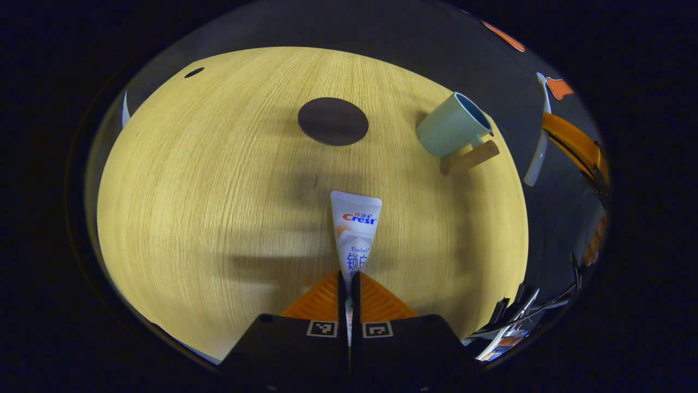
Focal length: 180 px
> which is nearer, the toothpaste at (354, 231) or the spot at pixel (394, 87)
the toothpaste at (354, 231)
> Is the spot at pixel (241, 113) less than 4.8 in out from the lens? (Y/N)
N
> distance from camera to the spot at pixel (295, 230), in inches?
5.8 in
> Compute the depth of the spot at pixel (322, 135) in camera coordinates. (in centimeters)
18.2 cm
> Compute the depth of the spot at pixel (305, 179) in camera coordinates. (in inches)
6.4 in
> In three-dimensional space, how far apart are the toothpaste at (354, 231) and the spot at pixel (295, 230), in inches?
2.1 in
